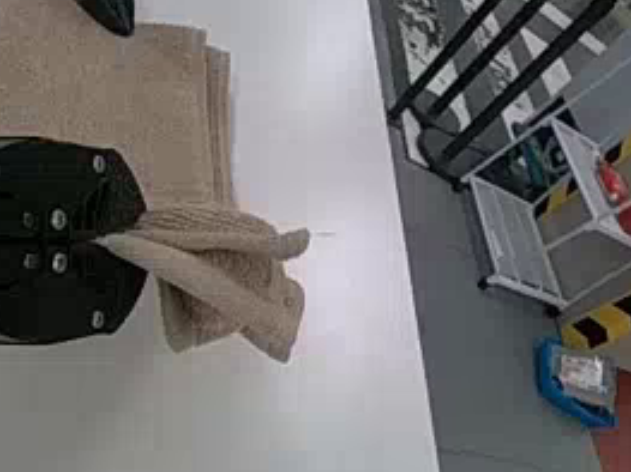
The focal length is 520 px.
**Work out whether the towel at <97, 97> or pixel <411, 1> is the more distant one.
[A] pixel <411, 1>
[B] the towel at <97, 97>**
A

**Work out whether pixel <572, 109> or pixel <281, 123> is the more distant one.
[A] pixel <281, 123>
[B] pixel <572, 109>**
B

**Work out whether pixel <543, 365> or pixel <58, 353> is the more distant one.
[A] pixel <58, 353>
[B] pixel <543, 365>**
B

**Work out whether pixel <281, 178> or pixel <409, 82> is the more distant one.
[A] pixel <281, 178>
[B] pixel <409, 82>**
B

